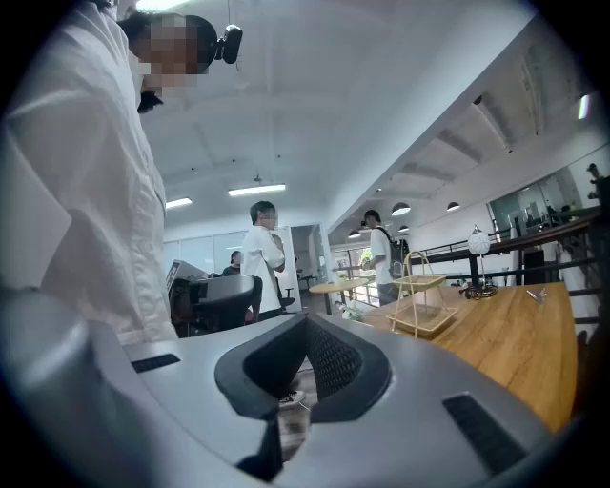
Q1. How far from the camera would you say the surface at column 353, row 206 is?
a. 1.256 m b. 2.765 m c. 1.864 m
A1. b. 2.765 m

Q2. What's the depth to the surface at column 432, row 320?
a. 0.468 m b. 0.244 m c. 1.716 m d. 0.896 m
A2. a. 0.468 m

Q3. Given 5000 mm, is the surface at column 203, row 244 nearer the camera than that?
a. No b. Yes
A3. b. Yes

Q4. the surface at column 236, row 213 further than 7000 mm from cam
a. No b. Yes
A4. a. No

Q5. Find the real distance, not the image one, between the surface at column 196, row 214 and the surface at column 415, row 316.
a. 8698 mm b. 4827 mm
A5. b. 4827 mm

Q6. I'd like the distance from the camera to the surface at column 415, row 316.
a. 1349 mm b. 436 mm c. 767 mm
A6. b. 436 mm

